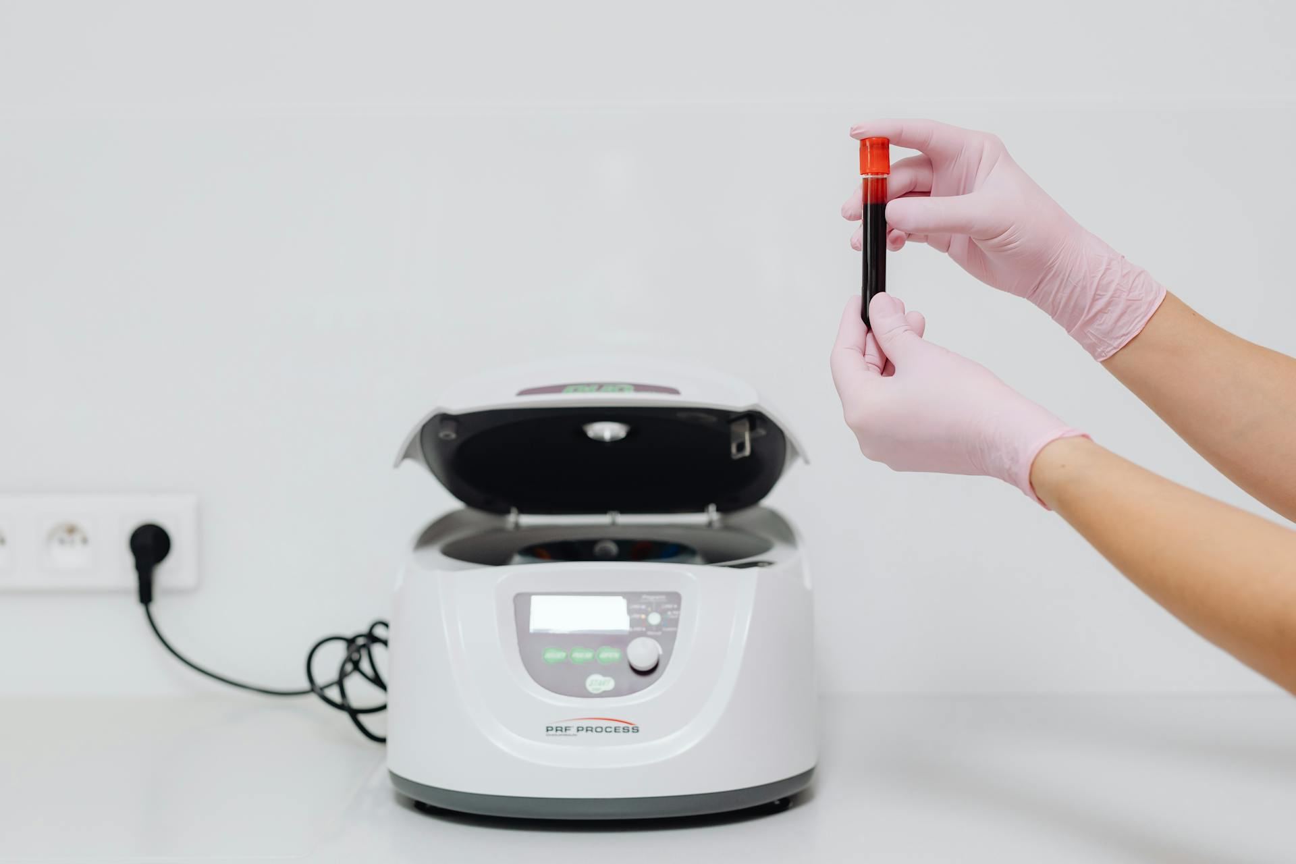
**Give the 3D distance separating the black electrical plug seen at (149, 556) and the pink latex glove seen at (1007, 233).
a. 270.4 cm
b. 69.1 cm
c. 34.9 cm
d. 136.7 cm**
b

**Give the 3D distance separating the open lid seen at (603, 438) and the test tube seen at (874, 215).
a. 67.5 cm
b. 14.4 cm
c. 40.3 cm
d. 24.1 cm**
d

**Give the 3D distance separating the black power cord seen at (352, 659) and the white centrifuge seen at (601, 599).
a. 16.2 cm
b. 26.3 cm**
b

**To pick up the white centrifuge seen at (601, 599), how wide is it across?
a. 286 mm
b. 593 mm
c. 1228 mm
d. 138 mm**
a

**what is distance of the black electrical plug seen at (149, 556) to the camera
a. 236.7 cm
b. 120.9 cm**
b

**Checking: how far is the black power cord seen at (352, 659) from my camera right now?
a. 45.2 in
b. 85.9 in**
a

